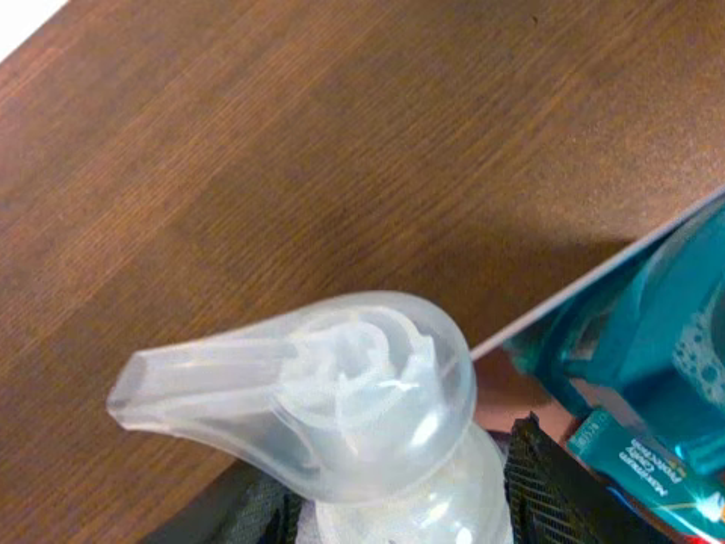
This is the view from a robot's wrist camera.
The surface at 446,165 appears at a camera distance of 227 mm.
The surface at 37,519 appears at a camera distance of 238 mm.
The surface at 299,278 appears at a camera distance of 232 mm.
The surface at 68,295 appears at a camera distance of 257 mm.
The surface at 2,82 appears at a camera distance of 291 mm.
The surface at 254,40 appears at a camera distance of 262 mm.
